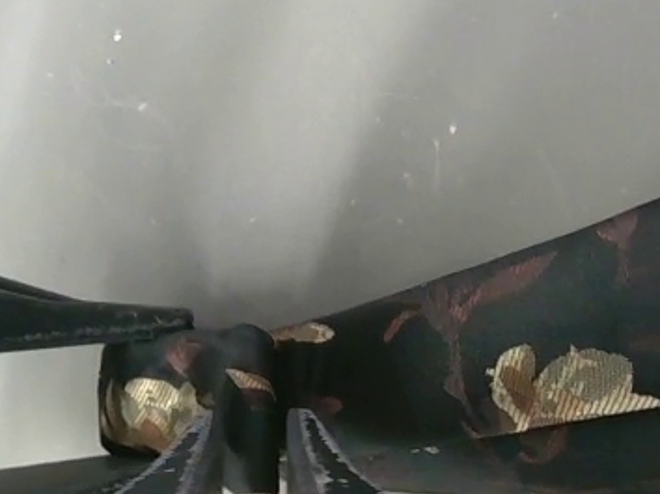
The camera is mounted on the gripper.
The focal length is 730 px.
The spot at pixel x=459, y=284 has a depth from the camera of 14.7 centimetres.
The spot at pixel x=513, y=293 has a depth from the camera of 13.9 centimetres.
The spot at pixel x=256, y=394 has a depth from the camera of 15.1 centimetres.
